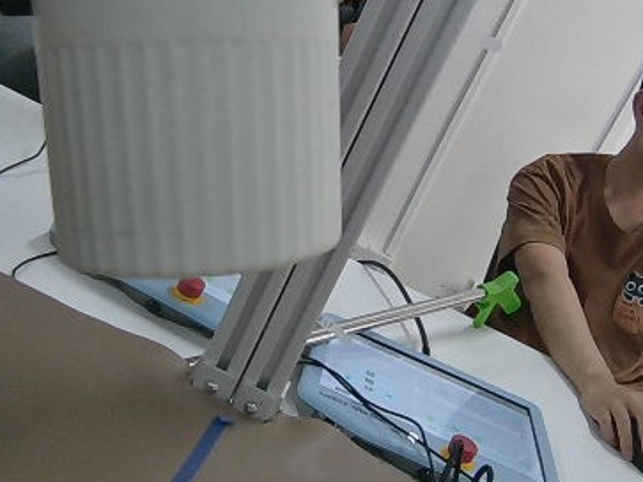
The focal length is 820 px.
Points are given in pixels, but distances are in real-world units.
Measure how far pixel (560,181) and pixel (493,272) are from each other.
~0.22 meters
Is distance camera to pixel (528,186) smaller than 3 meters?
yes
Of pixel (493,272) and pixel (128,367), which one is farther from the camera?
pixel (493,272)
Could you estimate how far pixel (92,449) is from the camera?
~0.51 meters
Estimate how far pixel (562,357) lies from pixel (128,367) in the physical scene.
~0.84 meters
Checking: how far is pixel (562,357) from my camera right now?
~1.26 meters
